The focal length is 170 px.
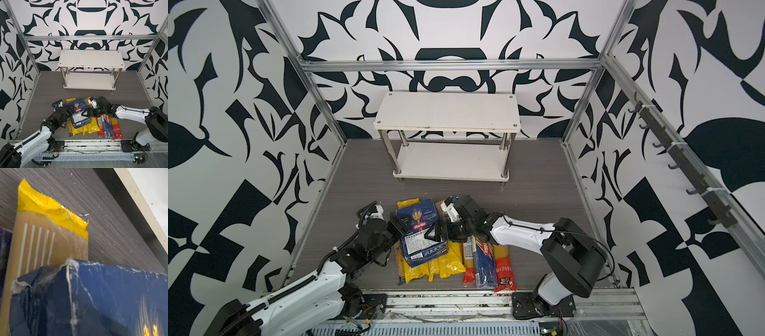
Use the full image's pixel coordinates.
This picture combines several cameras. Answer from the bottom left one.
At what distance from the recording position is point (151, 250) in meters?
0.423

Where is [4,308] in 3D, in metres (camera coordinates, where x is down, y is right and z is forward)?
(0.034, -0.051, 0.104)

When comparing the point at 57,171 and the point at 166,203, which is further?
the point at 166,203

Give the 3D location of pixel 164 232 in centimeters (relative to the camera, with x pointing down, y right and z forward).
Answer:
(-3.2, 14.2, 29.9)

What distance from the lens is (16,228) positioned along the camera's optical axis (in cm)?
12.1

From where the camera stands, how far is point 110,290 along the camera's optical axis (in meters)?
0.089

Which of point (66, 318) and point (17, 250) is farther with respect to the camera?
point (17, 250)

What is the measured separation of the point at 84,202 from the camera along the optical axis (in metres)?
0.250

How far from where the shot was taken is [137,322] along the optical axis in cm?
9.8

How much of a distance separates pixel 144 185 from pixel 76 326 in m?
0.247

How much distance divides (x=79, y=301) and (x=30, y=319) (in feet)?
0.109

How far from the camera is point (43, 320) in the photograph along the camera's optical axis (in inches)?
3.14

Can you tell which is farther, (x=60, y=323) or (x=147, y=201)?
(x=147, y=201)

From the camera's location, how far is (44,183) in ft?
0.660

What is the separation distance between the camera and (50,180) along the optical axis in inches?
8.21
